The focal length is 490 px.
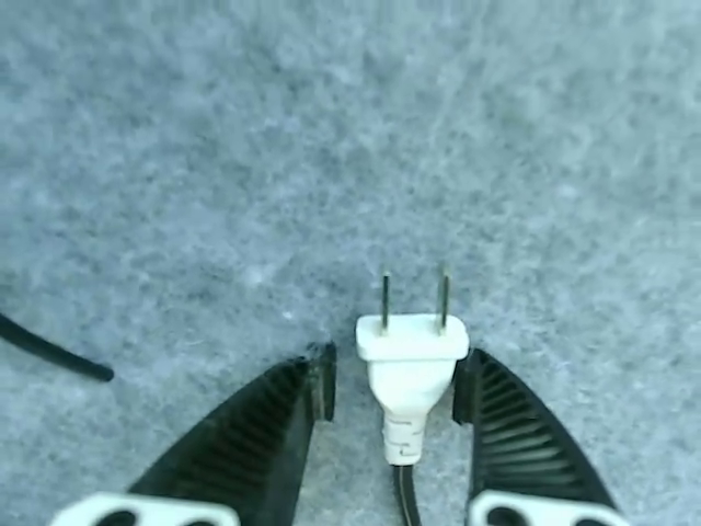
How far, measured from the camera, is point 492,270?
4.42 inches

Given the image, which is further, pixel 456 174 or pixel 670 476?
pixel 670 476

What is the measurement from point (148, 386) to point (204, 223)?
43mm

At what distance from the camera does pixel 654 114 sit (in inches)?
4.06

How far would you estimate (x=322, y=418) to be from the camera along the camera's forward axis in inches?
4.46

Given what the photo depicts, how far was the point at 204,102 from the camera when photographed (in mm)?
96

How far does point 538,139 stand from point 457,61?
0.077ft

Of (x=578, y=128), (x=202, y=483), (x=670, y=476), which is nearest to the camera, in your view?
(x=202, y=483)

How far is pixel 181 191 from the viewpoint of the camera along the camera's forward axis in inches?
4.00

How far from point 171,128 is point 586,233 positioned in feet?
0.298

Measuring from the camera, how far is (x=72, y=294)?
0.354 feet

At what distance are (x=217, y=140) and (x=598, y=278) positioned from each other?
9.0 centimetres

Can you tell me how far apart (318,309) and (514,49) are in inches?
2.66

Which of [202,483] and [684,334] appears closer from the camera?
[202,483]

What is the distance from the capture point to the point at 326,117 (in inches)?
3.88

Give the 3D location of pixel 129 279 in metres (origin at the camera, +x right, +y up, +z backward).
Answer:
(-0.051, -0.004, -0.107)

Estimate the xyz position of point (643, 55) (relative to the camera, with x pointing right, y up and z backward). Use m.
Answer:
(0.056, 0.042, -0.099)

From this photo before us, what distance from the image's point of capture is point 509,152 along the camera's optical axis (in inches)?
4.08

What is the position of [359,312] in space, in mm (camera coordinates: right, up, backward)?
(-1, -11, -114)

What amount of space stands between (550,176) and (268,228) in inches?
2.41

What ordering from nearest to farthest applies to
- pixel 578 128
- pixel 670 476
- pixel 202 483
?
pixel 202 483, pixel 578 128, pixel 670 476

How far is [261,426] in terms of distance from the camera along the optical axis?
0.094 metres

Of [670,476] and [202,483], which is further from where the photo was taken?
[670,476]
